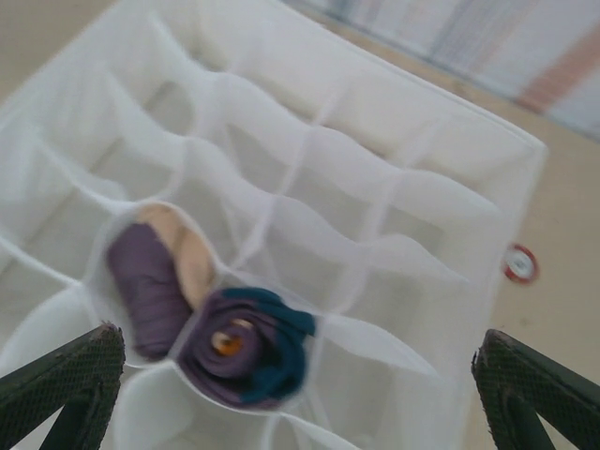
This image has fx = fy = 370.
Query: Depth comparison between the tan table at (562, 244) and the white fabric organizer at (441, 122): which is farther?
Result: The tan table.
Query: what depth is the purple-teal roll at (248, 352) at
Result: 214 millimeters.
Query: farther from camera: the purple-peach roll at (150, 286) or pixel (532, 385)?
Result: The purple-peach roll at (150, 286).
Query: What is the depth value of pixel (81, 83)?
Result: 260 millimeters.
